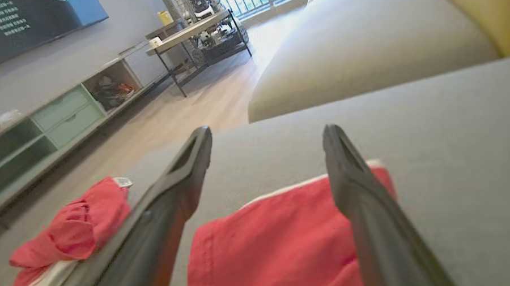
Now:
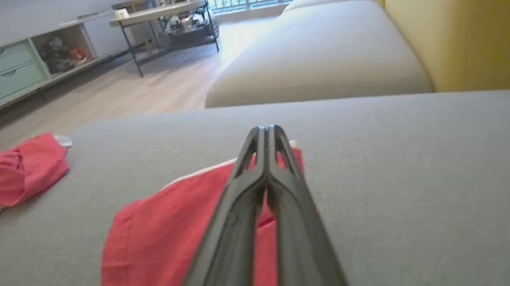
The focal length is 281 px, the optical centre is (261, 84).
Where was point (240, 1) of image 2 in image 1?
[262, 1]
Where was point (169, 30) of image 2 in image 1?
[201, 46]
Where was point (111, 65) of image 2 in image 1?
[156, 92]
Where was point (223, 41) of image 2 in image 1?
[254, 45]
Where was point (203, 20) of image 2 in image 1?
[231, 28]
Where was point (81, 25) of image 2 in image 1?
[123, 61]
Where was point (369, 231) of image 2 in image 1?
[466, 251]
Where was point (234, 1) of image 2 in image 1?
[256, 3]
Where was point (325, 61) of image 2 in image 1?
[365, 46]
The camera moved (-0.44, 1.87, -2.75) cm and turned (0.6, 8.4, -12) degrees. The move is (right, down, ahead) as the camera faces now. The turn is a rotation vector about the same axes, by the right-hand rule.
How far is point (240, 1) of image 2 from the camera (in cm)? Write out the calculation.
In image 1: (262, 1)
Lens distortion: small
Without the rotation = (262, 1) rotated by (-0.6, -8.4, 12) degrees = (238, 1)
Parallax in x = 238 − 240 = -2 px, too small to triangulate
Depth by eye ≈ 336.1 cm
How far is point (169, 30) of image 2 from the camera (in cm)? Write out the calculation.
In image 1: (201, 46)
Lens distortion: small
Without the rotation = (201, 46) rotated by (-0.6, -8.4, 12) degrees = (166, 31)
Parallax in x = 166 − 169 = -3 px, too small to triangulate
Depth by eye ≈ 263.6 cm
